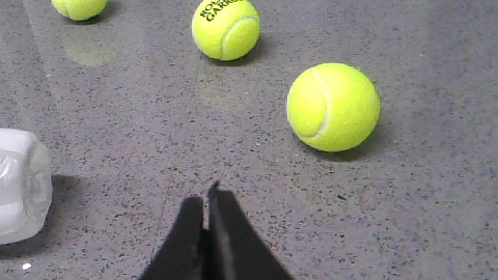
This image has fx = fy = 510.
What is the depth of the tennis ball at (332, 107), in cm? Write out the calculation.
True size: about 6.6 cm
Endpoints: (286, 107), (380, 107)
Size in pixels = 380 - 286 = 94 px
Distance = focal length * true size / size in pixels = 510 * 6.6 / 94 = 35.8 cm
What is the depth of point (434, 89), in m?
0.449
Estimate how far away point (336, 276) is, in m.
0.303
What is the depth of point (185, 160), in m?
0.397
